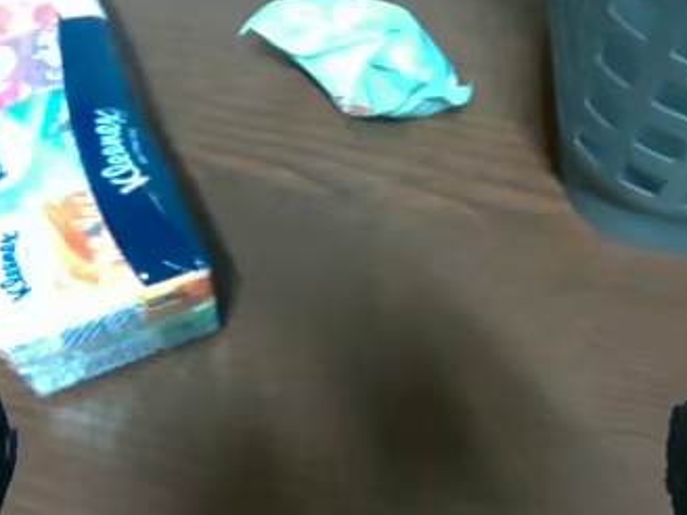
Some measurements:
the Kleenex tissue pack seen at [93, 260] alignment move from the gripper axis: Left 8.4 centimeters, then down 5.4 centimeters.
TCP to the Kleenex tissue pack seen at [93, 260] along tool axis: 13.0 centimeters.
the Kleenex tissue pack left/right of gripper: Left.
